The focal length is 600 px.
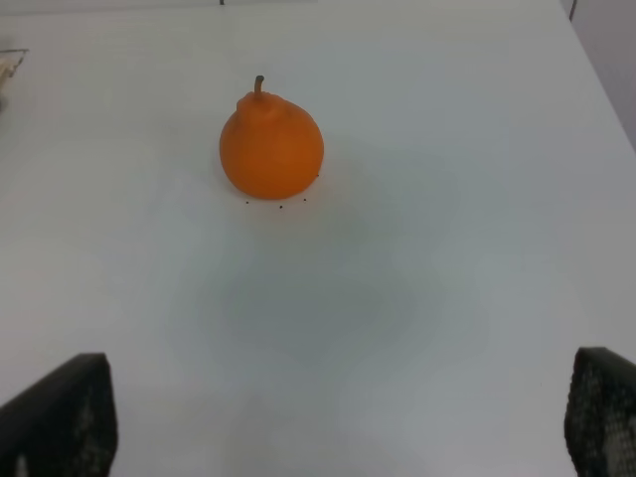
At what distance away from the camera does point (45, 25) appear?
0.681 m

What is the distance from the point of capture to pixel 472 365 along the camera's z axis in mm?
403

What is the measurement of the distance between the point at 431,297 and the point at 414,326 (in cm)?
2.9

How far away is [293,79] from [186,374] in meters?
0.334

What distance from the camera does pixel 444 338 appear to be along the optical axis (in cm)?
41.6

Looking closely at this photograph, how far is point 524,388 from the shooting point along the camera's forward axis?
0.393 metres

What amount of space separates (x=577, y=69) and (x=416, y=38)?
0.168 meters

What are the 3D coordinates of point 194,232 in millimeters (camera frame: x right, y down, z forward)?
(-100, -6, 482)

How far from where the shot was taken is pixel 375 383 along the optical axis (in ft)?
1.297

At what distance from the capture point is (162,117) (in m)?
0.576

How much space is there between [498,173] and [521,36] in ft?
0.734

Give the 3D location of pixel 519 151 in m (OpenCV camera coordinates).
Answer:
(0.176, -0.078, 0.539)

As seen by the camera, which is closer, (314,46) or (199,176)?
(199,176)

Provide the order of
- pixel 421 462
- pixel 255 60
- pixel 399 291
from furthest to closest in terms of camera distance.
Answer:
pixel 255 60
pixel 399 291
pixel 421 462

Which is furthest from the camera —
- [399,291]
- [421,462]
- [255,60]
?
[255,60]

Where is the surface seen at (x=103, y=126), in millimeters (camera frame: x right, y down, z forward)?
(-201, -105, 568)

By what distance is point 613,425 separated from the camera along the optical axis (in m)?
0.101

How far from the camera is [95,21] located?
2.254 feet

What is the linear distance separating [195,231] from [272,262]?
0.234 feet

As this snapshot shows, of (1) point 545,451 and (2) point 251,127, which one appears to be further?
(2) point 251,127

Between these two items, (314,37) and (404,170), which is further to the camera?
(314,37)

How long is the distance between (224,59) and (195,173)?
0.568 feet

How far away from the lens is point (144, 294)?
1.453ft
